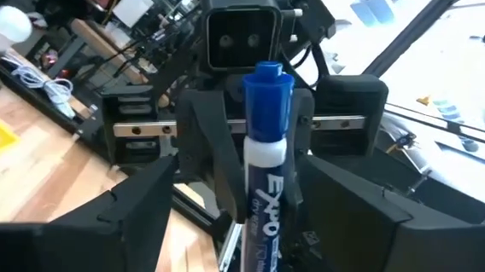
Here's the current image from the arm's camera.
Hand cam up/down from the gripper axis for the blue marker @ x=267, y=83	up
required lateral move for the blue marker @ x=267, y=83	right
